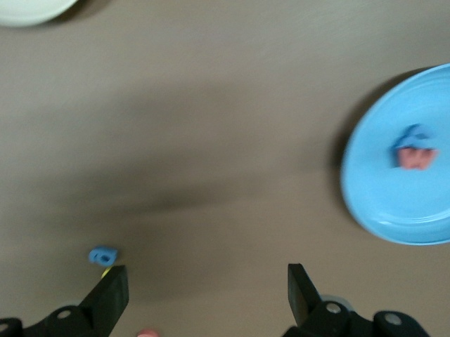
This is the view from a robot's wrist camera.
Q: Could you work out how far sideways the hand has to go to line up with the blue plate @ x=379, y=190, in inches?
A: Looks like 7.3 inches right.
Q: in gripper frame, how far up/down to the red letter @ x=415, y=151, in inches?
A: The gripper should go 2.6 inches up.
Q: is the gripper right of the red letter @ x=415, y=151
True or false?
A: False.
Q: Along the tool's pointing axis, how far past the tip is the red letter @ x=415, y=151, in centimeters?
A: About 12.2 centimeters.
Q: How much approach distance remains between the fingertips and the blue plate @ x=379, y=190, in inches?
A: Roughly 5.7 inches ahead of the tips.
